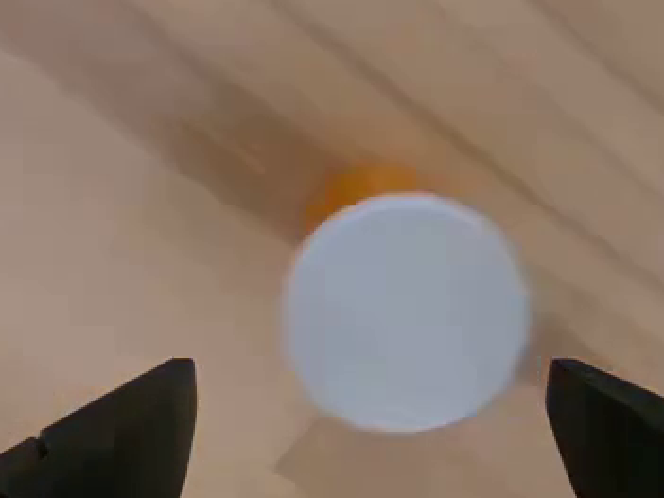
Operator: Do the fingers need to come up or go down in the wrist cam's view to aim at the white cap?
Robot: Up
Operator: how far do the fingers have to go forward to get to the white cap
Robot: 0.6 cm
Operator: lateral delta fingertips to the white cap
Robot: Right 0.5 cm
